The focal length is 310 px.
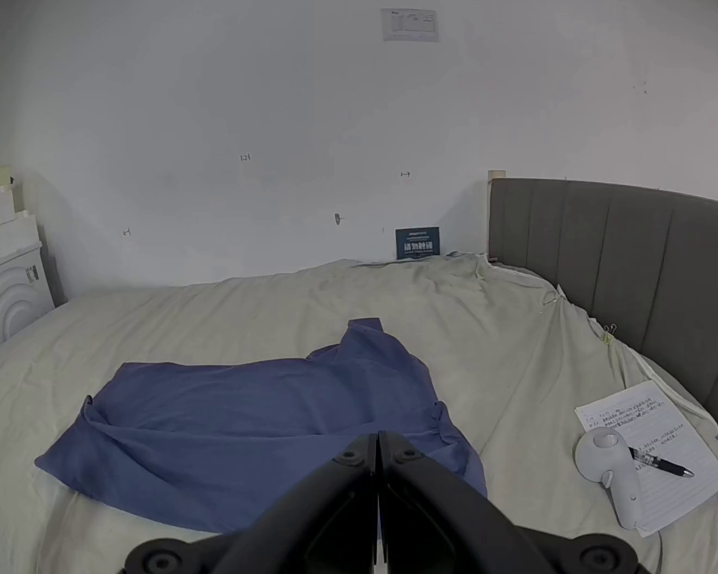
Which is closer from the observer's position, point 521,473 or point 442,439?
point 521,473

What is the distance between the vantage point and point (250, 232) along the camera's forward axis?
118.5 cm

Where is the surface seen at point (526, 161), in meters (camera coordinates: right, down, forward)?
(0.693, -0.538, 1.105)

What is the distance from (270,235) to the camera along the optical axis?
1.19 meters

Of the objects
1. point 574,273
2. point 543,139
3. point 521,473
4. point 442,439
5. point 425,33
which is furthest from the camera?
point 543,139

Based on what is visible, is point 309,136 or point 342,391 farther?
point 309,136

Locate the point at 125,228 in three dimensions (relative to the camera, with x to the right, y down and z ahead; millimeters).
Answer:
(-1071, -279, 1151)

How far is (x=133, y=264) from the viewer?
1.20 metres

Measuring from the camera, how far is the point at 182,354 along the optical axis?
1.957ft

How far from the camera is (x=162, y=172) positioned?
42.78 inches

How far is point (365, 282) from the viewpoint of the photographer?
3.034 ft

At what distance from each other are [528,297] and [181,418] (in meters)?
0.76

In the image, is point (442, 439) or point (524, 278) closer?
point (442, 439)

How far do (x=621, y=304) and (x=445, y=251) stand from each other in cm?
82.6

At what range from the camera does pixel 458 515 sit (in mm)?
54

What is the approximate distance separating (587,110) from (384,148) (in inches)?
39.19

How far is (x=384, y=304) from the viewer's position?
2.476 ft

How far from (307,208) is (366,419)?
0.94 m

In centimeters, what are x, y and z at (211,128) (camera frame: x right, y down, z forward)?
(-59.4, -63.2, 104.5)

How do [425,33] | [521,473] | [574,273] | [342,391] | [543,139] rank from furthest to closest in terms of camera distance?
[543,139], [425,33], [574,273], [342,391], [521,473]

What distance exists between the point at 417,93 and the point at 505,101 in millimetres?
369

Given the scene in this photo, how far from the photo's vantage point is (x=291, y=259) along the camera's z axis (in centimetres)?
122.3

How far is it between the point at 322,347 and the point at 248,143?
2.974ft
